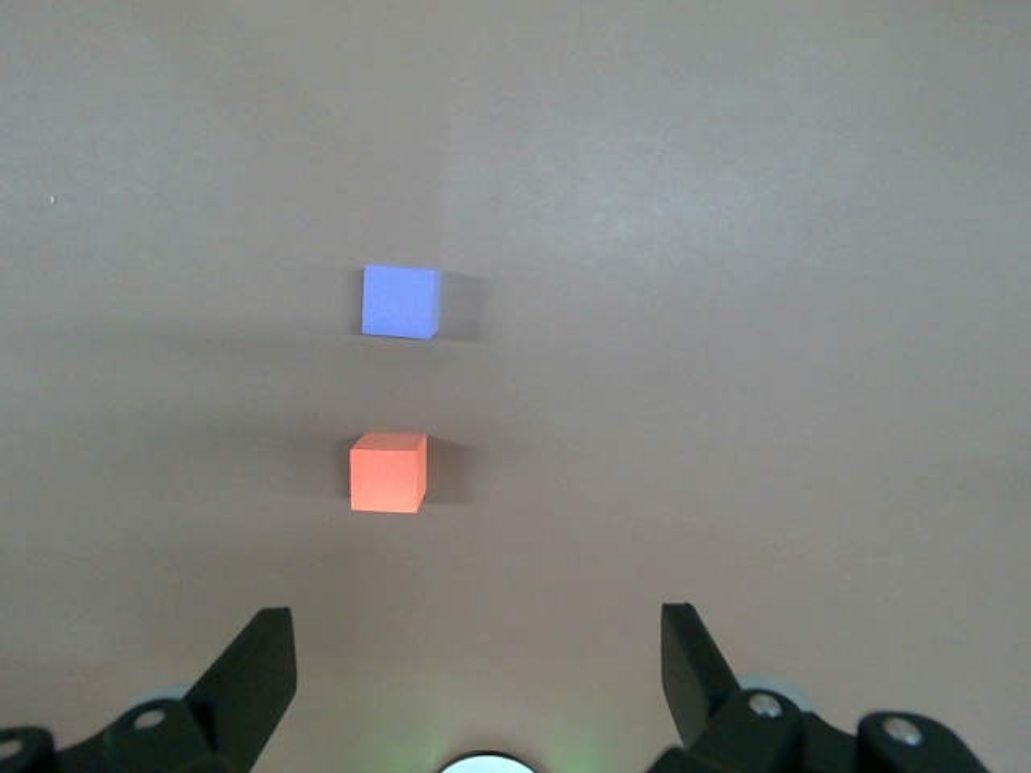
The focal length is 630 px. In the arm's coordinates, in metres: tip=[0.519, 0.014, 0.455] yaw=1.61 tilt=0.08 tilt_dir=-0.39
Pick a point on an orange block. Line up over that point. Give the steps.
Orange block: at (389, 459)
Going straight down, the gripper lands at: (519, 361)
Gap right in the picture ≈ -0.120 m
Gap up in the picture ≈ -0.082 m
Picture right, in the arm's axes = (cos(yaw), sin(yaw)) = (cos(1.61), sin(1.61)) = (-0.039, 0.999)
Picture up, in the arm's axes = (-sin(yaw), cos(yaw)) = (-0.999, -0.039)
Move = gap right * picture right + gap up * picture up = -0.120 * (-0.039, 0.999) + (-0.082) * (-0.999, -0.039) = (0.087, -0.117) m
Target = tip + move = (0.519, 0.014) + (0.087, -0.117) = (0.606, -0.103) m
Length of the move = sqrt(0.087^2 + (-0.117)^2) = 0.146 m
Already lined up (within 0.02 m)? 0.146 >= 0.02, so no
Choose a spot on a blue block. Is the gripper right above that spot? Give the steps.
Blue block: at (403, 297)
Going straight down, the gripper lands at: (519, 361)
Gap right in the picture ≈ -0.098 m
Gap up in the picture ≈ 0.067 m
Picture right, in the arm's axes = (cos(yaw), sin(yaw)) = (cos(1.61), sin(1.61)) = (-0.039, 0.999)
Picture up, in the arm's axes = (-sin(yaw), cos(yaw)) = (-0.999, -0.039)
Move = gap right * picture right + gap up * picture up = -0.098 * (-0.039, 0.999) + 0.067 * (-0.999, -0.039) = (-0.063, -0.101) m
Target = tip + move = (0.519, 0.014) + (-0.063, -0.101) = (0.456, -0.087) m
Length of the move = sqrt((-0.063)^2 + (-0.101)^2) = 0.119 m
Lined up (within 0.02 m)? 0.119 >= 0.02, so no
